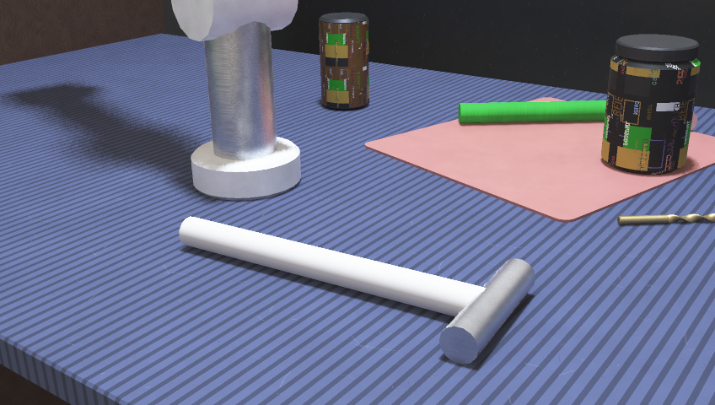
Before I pick it up, is the jar wider than 0.042 m? (Y/N)

Y.

Next: overall length of the jar.

Probably 0.142 m.

For a two-finger grasp, how wide is the can?

Maybe 0.064 m.

The length of the can is what?

0.127 m or so.

The can located at x=344, y=61 is how far from the jar located at x=650, y=103?

0.410 m

What depth does the camera see the hammer located at x=381, y=281 at?

Maybe 0.572 m.

